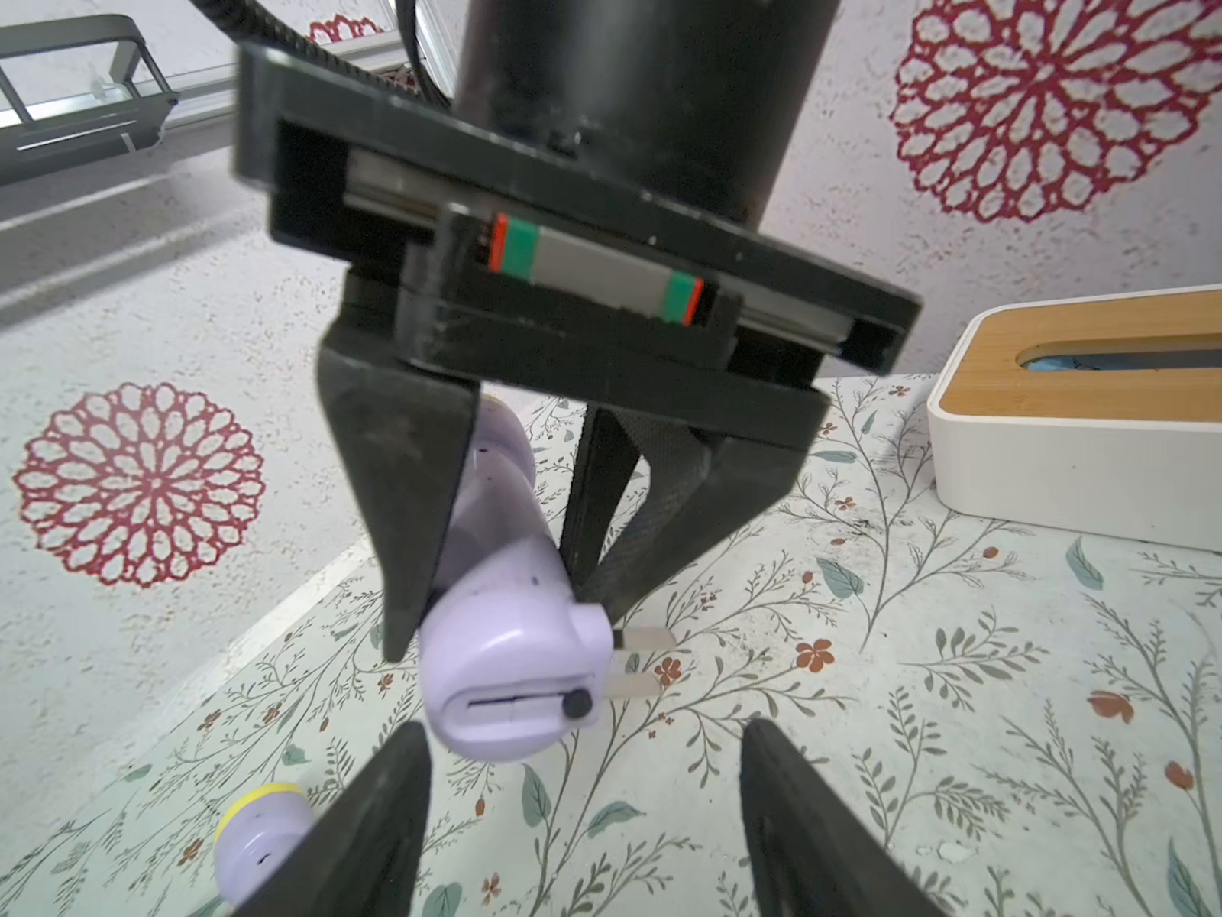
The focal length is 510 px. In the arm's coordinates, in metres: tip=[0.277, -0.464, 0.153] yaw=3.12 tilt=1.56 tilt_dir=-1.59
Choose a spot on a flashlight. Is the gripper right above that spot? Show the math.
Flashlight: at (507, 675)
Going straight down, the gripper lands at: (594, 744)
Error right in the image ≈ -0.011 m
Error up in the image ≈ 0.006 m
Image right, in the arm's axes = (cos(yaw), sin(yaw)) = (cos(3.12), sin(3.12)) = (-1.000, 0.022)
Image up, in the arm's axes = (-sin(yaw), cos(yaw)) = (-0.022, -1.000)
Move = error right × image right + error up × image up = -0.011 × (-1.000, 0.022) + 0.006 × (-0.022, -1.000) = (0.011, -0.006) m
New position = tip + move = (0.277, -0.464) + (0.011, -0.006) = (0.288, -0.470) m
Length of the move = √(0.011² + (-0.006)²) = 0.013 m
Lined up (within 0.02 m)? 0.013 < 0.02, so yes
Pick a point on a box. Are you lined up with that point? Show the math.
Box: at (1087, 468)
Going straight down, the gripper lands at: (594, 744)
Error right in the image ≈ 0.196 m
Error up in the image ≈ 0.140 m
Image right, in the arm's axes = (cos(yaw), sin(yaw)) = (cos(3.12), sin(3.12)) = (-1.000, 0.022)
Image up, in the arm's axes = (-sin(yaw), cos(yaw)) = (-0.022, -1.000)
Move = error right × image right + error up × image up = 0.196 × (-1.000, 0.022) + 0.140 × (-0.022, -1.000) = (-0.199, -0.136) m
New position = tip + move = (0.277, -0.464) + (-0.199, -0.136) = (0.078, -0.600) m
Length of the move = √((-0.199)² + (-0.136)²) = 0.241 m
Lined up (within 0.02 m)? 0.241 ≥ 0.02, so no
